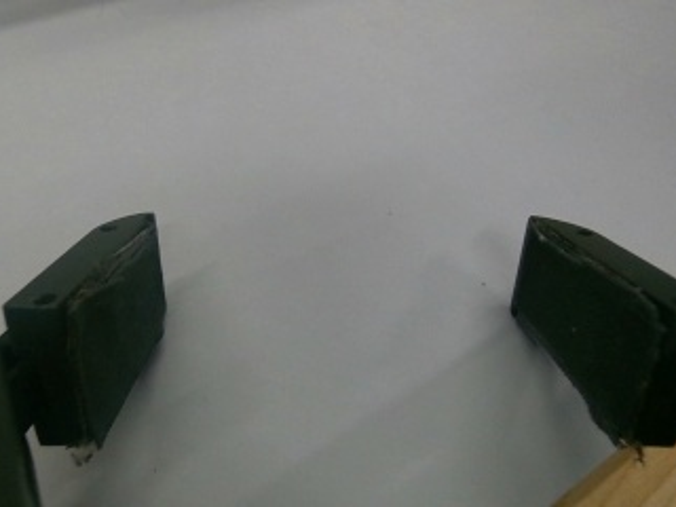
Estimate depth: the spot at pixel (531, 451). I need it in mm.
Approximately 89 millimeters.

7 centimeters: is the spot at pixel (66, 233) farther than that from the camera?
yes

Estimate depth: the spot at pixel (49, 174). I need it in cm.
Roughly 12.0 centimeters from the viewpoint.

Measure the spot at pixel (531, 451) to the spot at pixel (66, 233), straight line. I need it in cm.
Around 11.5 centimeters, point to point.

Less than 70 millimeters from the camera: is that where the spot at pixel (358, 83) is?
no

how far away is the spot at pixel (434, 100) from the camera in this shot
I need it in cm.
Approximately 14.7 centimeters.

